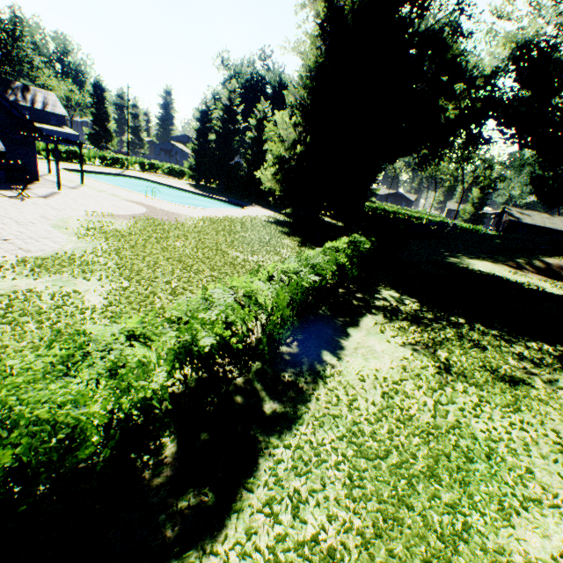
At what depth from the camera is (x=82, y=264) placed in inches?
353

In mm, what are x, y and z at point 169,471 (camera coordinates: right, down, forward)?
(-1434, 2424, 3600)

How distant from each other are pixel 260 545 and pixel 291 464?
3.24ft

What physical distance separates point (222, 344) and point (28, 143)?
24365 mm

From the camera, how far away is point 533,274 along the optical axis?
781 inches

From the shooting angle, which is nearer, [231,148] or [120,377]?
[120,377]

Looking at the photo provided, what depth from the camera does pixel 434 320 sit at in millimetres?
9672

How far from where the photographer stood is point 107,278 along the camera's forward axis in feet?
27.8

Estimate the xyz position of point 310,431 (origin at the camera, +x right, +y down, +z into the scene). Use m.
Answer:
(0.45, 2.36, 4.43)

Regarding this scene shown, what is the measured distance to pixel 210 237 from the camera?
50.0 feet

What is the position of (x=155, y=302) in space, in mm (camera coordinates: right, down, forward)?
(-3400, 557, 7582)

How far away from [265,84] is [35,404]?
6330 centimetres

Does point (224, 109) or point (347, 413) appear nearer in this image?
point (347, 413)

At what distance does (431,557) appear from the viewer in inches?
117

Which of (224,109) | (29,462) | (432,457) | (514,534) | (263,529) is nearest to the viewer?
(29,462)

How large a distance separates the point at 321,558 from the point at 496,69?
4924 centimetres

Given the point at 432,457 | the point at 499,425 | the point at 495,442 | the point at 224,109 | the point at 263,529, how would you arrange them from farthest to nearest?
the point at 224,109, the point at 499,425, the point at 495,442, the point at 432,457, the point at 263,529

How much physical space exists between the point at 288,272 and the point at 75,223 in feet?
38.1

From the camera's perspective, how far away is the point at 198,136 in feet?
138

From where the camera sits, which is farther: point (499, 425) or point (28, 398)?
point (499, 425)

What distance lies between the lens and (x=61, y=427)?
2.29 meters

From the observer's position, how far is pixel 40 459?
6.95 ft

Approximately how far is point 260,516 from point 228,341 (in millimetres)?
2138
